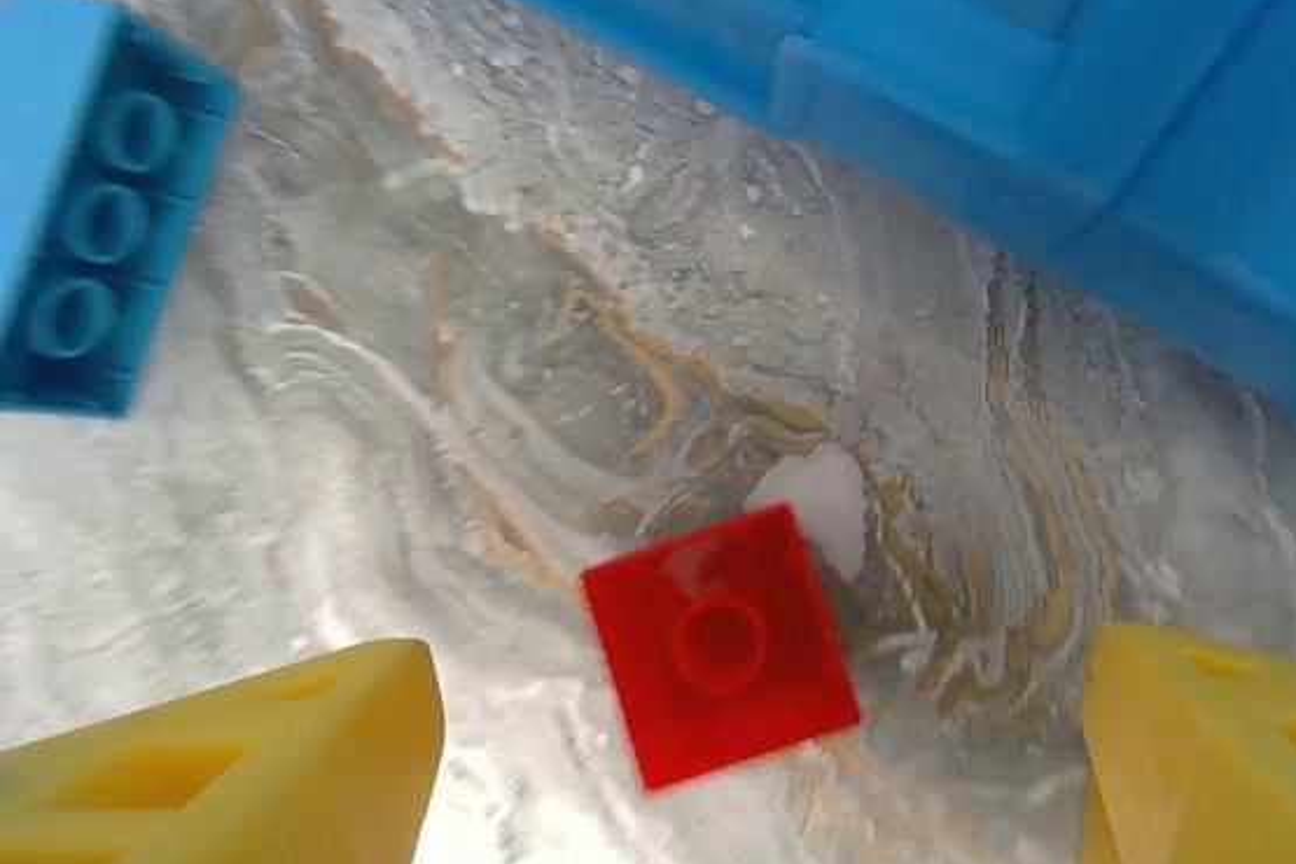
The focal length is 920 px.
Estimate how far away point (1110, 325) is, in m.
0.153
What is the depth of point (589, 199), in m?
0.160
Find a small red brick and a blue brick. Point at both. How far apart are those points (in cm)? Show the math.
Small red brick: at (722, 645), depth ≈ 12.8 cm
Blue brick: at (82, 223), depth ≈ 14.2 cm
Gap across the image ≈ 11.8 cm
Depth gap = 14.2 - 12.8 = 1.4 cm
Straight-line distance = √(gap across the image² + depth gap²) = √(11.8² + 1.4²) = 11.9 cm
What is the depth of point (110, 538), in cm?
15.5
